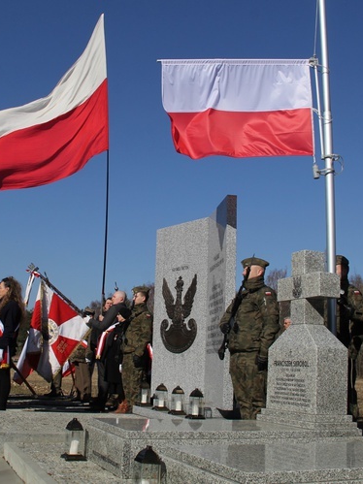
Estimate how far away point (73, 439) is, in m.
5.957
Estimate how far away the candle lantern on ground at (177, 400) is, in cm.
835.2
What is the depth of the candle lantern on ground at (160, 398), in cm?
891.4
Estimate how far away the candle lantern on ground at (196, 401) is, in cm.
746.5
